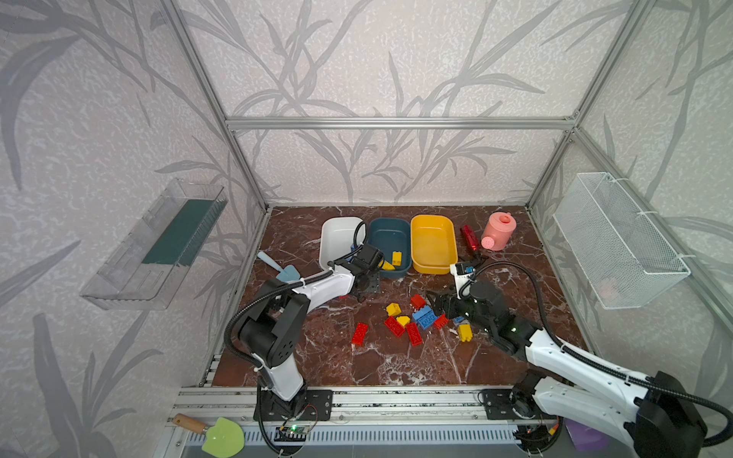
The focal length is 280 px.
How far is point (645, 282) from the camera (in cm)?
61.8
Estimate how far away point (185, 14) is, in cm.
73.7
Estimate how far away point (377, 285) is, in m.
0.852
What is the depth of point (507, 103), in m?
0.938
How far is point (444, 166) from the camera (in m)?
1.136
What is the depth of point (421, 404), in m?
0.764
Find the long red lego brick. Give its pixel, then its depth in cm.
(360, 333), 86.1 cm
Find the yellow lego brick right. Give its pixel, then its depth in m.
(465, 331), 0.845 m
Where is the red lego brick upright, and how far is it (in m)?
(414, 336), 0.852 m
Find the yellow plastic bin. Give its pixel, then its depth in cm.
(433, 243), 108.7 cm
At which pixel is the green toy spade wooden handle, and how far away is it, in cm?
(224, 438), 70.5 cm
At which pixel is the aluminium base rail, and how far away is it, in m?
(359, 417), 0.740 m
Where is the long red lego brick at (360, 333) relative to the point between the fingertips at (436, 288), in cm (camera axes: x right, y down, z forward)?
-22.3, 14.6, 4.7
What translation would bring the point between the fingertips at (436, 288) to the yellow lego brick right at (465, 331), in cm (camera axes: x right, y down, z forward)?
9.2, 13.5, 3.1
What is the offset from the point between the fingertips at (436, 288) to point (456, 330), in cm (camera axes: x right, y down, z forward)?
7.3, 14.4, 6.6
